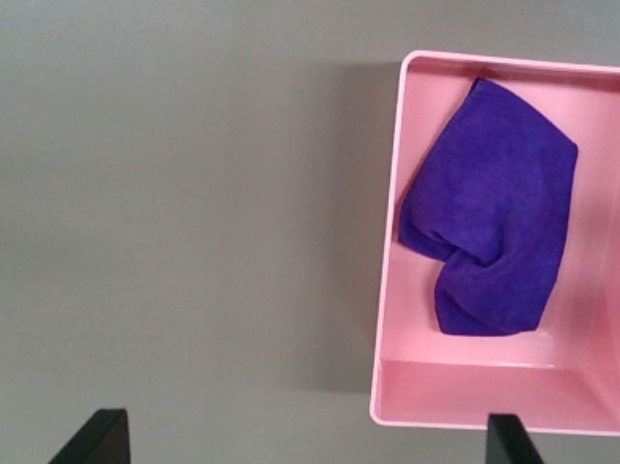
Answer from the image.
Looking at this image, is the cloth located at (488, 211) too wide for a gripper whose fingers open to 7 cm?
yep
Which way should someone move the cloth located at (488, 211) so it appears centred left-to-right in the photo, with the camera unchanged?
left
